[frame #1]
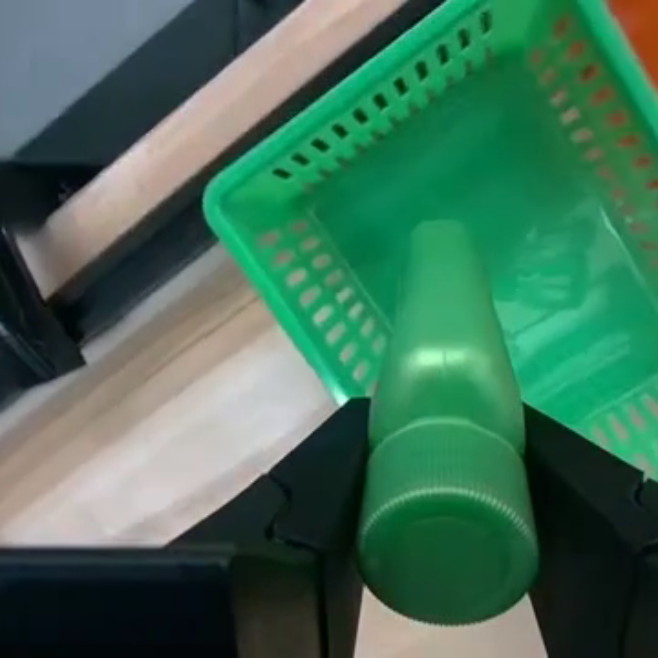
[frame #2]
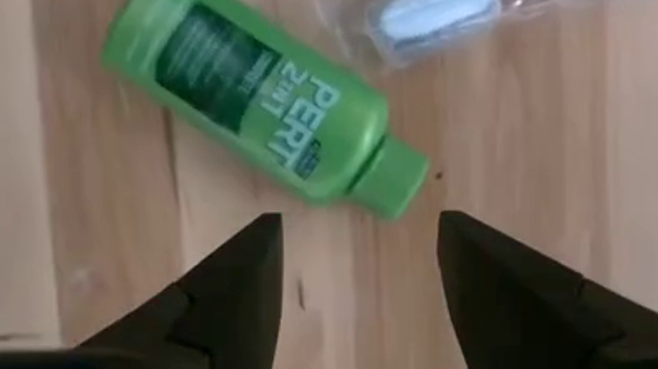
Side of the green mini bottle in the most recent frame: left.
